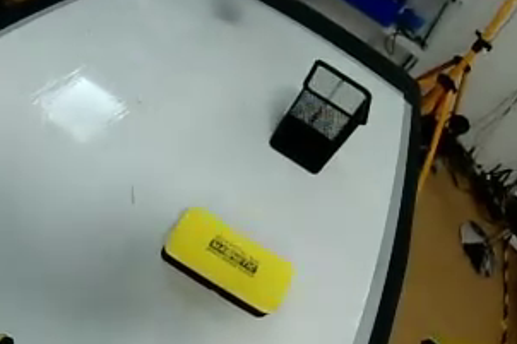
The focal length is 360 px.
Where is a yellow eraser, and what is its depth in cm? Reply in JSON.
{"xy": [211, 252], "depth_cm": 29.5}
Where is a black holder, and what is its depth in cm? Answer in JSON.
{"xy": [309, 132], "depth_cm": 39.4}
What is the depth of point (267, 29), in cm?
60.9
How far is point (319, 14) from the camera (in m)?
0.74
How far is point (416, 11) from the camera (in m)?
1.81
